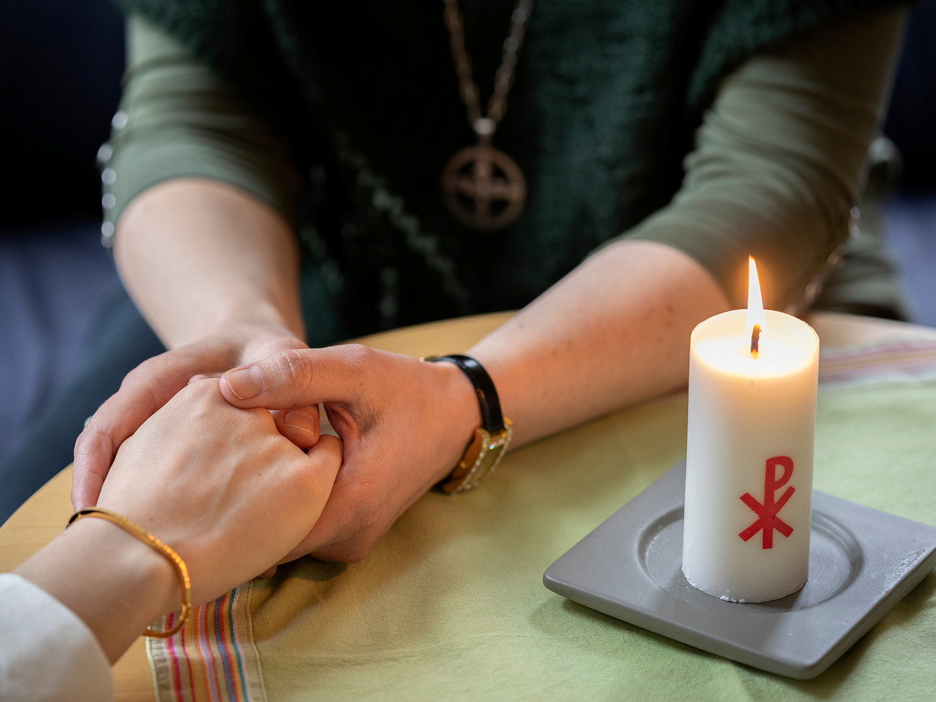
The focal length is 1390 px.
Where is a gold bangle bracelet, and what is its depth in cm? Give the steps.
Position in the image: (159, 549)
Edge pixels: (103, 508), (189, 615)
Span in the image = √((189 - 103)² + (615 - 508)²) = 137 px
Actual span ≈ 6.1 cm
Depth = focal length · actual span / span in the image = 1390 · 6.1 / 137 = 61.9 cm
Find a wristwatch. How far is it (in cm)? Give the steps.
Position in the image: (483, 434)
Edge pixels: (474, 486), (478, 362)
Span in the image = √((478 - 474)² + (486 - 362)²) = 124 px
Actual span ≈ 6.7 cm
Depth = focal length · actual span / span in the image = 1390 · 6.7 / 124 = 75.1 cm
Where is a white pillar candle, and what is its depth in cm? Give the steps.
Position in the image: (749, 452)
Edge pixels: (742, 599), (752, 261)
Span in the image = √((752 - 742)² + (599 - 261)²) = 338 px
Actual span ≈ 14.6 cm
Depth = focal length · actual span / span in the image = 1390 · 14.6 / 338 = 60.0 cm
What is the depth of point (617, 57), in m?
0.979
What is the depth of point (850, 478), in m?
0.720
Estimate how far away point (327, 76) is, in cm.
102.0
